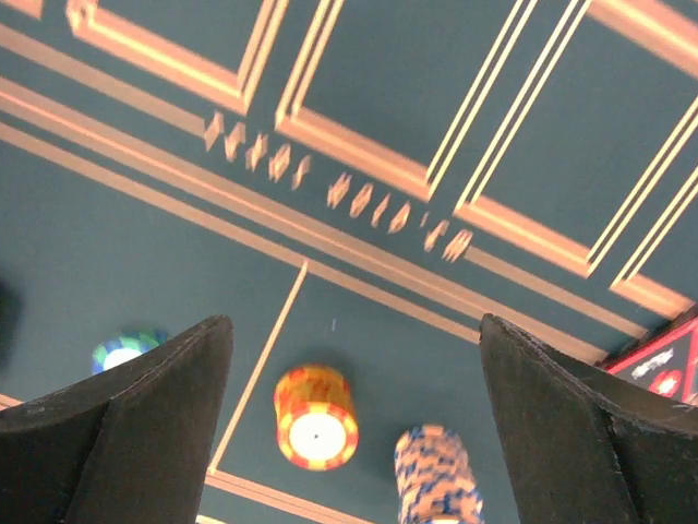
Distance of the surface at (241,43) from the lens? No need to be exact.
8 in
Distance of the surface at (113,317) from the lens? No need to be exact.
10 in
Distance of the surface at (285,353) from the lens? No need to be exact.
10 in
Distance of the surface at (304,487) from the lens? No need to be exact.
11 in
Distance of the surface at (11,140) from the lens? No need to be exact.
8 in
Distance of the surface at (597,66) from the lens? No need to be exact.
8 in
